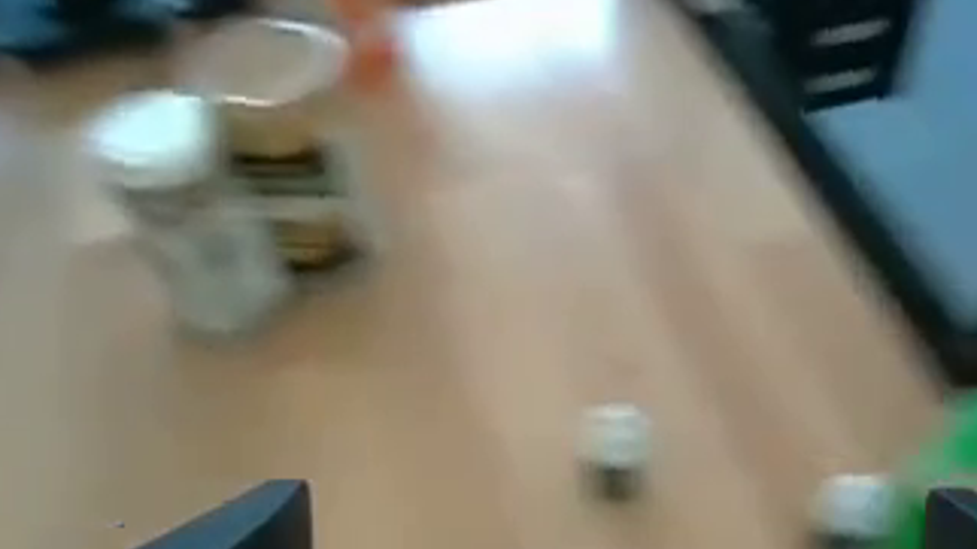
To grasp the small bottle at 204,244, the gripper must open about 4.3 centimeters.
Taking its longest dimension, the small bottle at 204,244 measures about 11.2 centimeters.
The small bottle at 204,244 sits 40.7 centimeters from the camera.
